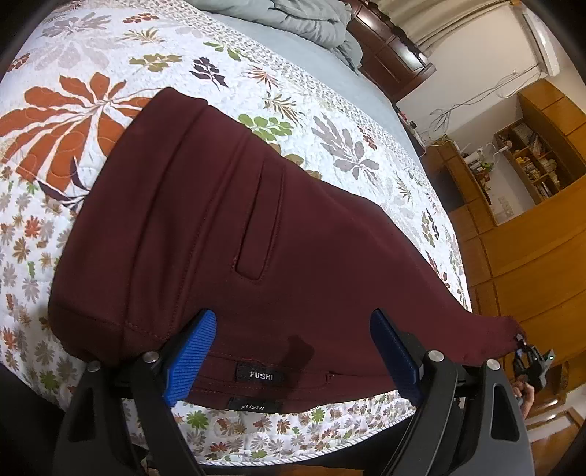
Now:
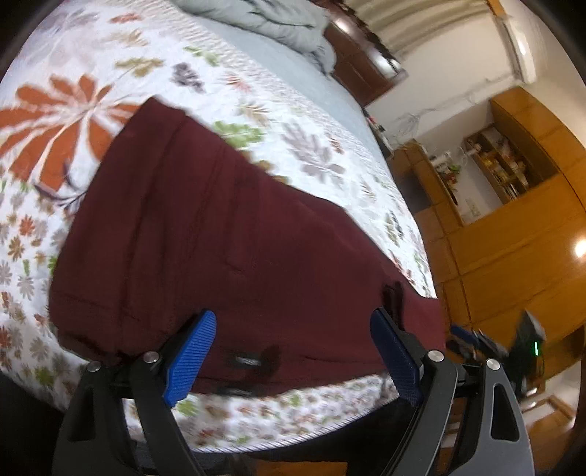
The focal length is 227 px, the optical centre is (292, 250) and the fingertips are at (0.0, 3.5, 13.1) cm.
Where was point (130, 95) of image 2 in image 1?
[145, 89]
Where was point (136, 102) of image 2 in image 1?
[150, 96]
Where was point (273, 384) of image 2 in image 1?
[295, 400]
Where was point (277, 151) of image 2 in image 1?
[307, 145]
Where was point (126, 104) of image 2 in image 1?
[139, 99]
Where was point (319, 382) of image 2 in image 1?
[346, 397]
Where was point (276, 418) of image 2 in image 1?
[294, 433]
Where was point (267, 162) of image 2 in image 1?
[296, 155]
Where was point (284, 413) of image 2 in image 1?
[304, 428]
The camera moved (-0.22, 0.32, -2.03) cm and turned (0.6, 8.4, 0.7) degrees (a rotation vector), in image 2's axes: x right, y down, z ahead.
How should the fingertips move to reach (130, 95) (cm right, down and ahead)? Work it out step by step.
Same point in image 1: (145, 89)
Lens distortion: too large to triangulate
Depth by eye ≈ 14.4 cm
Right of the camera ≈ -16.5 cm
Down from the camera ≈ -15.8 cm
Offset = (right, down, depth) - fingertips = (-16.5, -15.8, 14.4) - (0.0, 3.5, 13.1) = (-16.5, -19.3, 1.3) cm
Between the fingers? no
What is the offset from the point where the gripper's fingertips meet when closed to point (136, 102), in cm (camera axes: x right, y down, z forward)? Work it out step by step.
Same point in image 1: (150, 96)
Lens distortion: too large to triangulate
Depth by eye ≈ 14.8 cm
Right of the camera ≈ -15.6 cm
Down from the camera ≈ -14.7 cm
Offset = (right, down, depth) - fingertips = (-15.6, -14.7, 14.8) - (0.0, 3.5, 13.1) = (-15.6, -18.2, 1.7) cm
Between the fingers? no
